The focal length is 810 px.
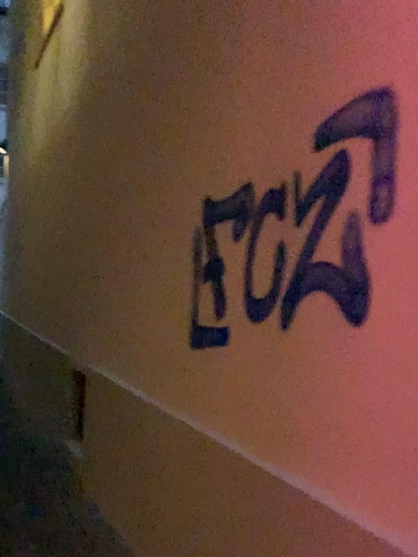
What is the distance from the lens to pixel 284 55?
250 cm

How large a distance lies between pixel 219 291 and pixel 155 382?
87 cm

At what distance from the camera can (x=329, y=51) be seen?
7.23ft

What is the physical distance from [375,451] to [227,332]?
41.1 inches

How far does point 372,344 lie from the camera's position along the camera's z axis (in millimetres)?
1902

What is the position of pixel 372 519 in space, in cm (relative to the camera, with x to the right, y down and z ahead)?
(38, 55, 183)

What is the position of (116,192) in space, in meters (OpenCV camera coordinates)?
(-0.52, -0.48, 4.57)

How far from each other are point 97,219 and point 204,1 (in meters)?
1.95

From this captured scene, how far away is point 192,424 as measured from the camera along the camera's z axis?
3.01 m

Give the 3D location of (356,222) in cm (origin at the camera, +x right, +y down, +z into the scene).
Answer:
(36, -14, 201)

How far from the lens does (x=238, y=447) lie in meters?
2.60

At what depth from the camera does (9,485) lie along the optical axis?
4804 millimetres

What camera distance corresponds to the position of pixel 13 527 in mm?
4080

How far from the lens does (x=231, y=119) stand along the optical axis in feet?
9.60

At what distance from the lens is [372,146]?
6.43 feet
